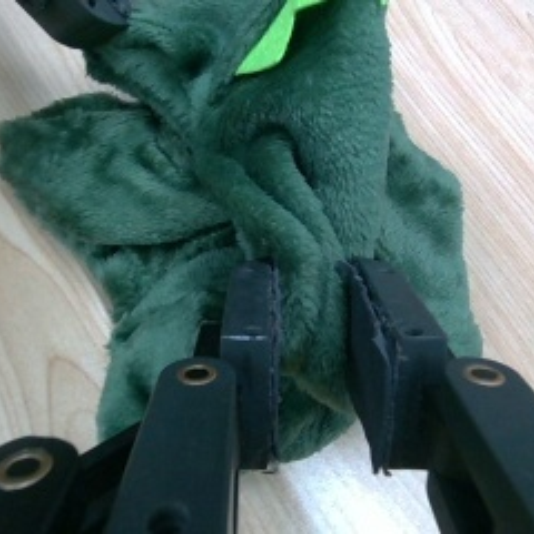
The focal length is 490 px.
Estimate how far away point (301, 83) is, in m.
0.106
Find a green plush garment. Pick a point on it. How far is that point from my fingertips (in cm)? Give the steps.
Where the fingertips would meet: at (308, 294), depth: about 11.2 cm
Green plush garment: at (345, 201), depth: about 10.4 cm
Forward = object depth - fingertip depth = 10.4 - 11.2 = -0.8 cm
Right of the fingertips: about 0.7 cm
Down from the fingertips: about -2.1 cm
Straight-line distance = sqrt(forward^2 + right^2 + down^2) = sqrt((-0.8)^2 + 0.7^2 + (-2.1)^2) = 2.4 cm
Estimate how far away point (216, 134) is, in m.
0.122
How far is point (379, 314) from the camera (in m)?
0.083
